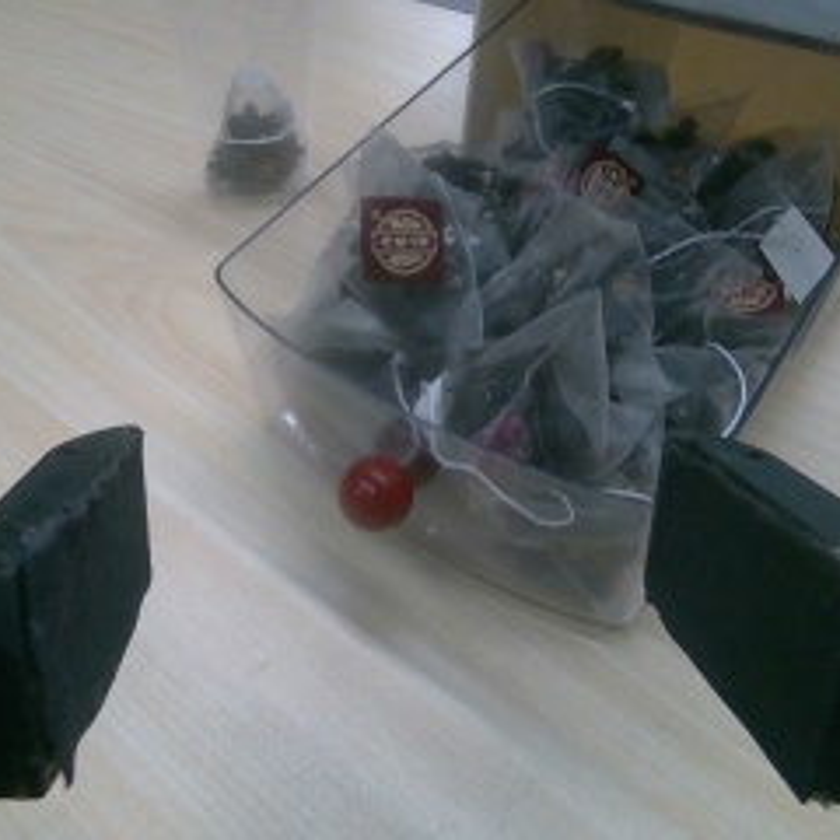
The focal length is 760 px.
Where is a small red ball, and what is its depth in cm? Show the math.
Position in the image: (376, 488)
Edge pixels: (378, 456), (378, 530)
Span in the image = 530 − 456 = 74 px
Actual span ≈ 1.7 cm
Distance = focal length × actual span / span in the image = 760 × 1.7 / 74 = 17.5 cm
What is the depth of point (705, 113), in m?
0.232
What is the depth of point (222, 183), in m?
0.330
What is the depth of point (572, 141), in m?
0.226
